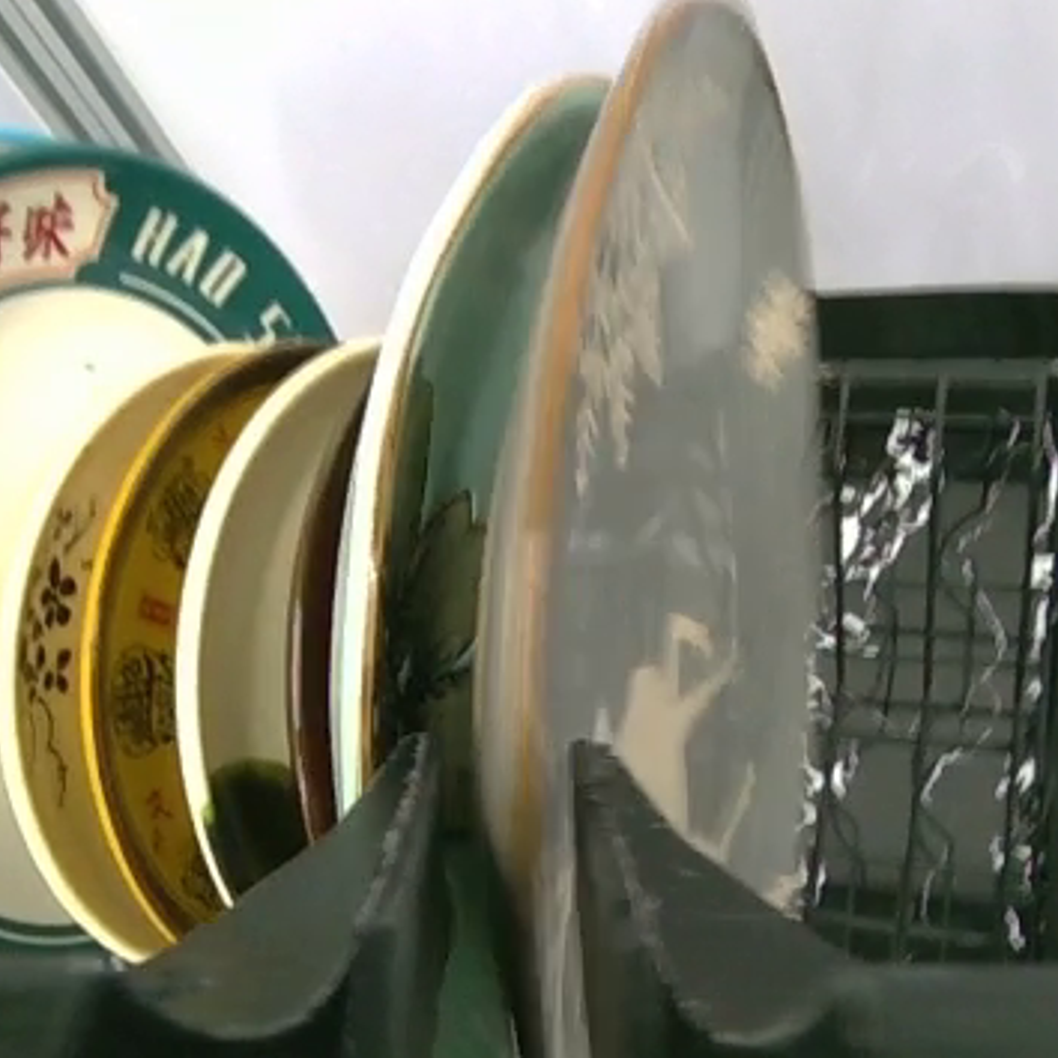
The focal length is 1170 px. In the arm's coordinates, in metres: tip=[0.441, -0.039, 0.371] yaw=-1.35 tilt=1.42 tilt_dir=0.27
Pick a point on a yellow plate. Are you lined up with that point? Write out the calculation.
Yellow plate: at (127, 635)
Spot straight below the gripper: (518, 774)
Gap right in the picture: about -0.087 m
Gap up in the picture: about 0.050 m
Picture right, in the arm's axes = (cos(yaw), sin(yaw)) = (cos(-1.35), sin(-1.35)) = (0.219, -0.976)
Picture up, in the arm's axes = (-sin(yaw), cos(yaw)) = (0.976, 0.219)
Move = gap right * picture right + gap up * picture up = -0.087 * (0.219, -0.976) + 0.050 * (0.976, 0.219) = (0.030, 0.096) m
New position = tip + move = (0.441, -0.039) + (0.030, 0.096) = (0.471, 0.057) m
Length of the move = sqrt(0.030^2 + 0.096^2) = 0.101 m
Lined up (within 0.02 m)? 0.101 >= 0.02, so no
